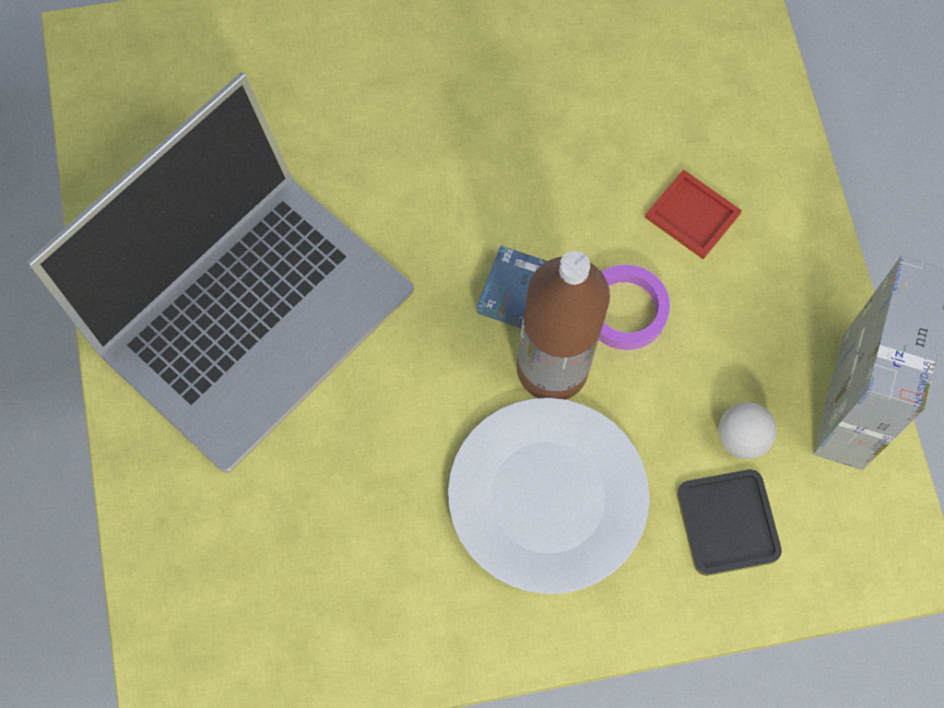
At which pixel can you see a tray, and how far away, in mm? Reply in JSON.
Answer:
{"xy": [728, 522], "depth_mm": 1723}

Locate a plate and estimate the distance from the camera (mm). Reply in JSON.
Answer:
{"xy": [548, 495], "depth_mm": 1729}

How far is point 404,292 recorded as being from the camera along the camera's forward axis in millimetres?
1804

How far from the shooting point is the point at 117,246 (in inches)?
66.29

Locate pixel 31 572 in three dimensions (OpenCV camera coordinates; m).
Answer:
(-0.776, 0.386, 2.608)

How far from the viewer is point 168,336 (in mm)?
1776

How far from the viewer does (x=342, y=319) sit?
1790 millimetres

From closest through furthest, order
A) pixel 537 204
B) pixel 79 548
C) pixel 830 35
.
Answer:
pixel 537 204, pixel 79 548, pixel 830 35

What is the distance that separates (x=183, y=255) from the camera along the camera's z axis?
177.9 centimetres

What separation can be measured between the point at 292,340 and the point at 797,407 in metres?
0.612

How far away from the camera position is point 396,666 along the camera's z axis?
1.661 m

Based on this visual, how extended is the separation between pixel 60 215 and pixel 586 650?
1.608 metres

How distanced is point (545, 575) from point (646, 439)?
0.685 ft

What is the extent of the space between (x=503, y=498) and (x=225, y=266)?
0.444 meters

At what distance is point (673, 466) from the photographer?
174.8cm

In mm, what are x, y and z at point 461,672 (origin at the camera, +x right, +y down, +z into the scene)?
(-12, 358, 1661)

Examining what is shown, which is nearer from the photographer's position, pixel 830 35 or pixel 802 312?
pixel 802 312

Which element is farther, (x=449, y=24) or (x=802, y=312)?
(x=449, y=24)

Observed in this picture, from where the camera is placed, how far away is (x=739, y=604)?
1694mm
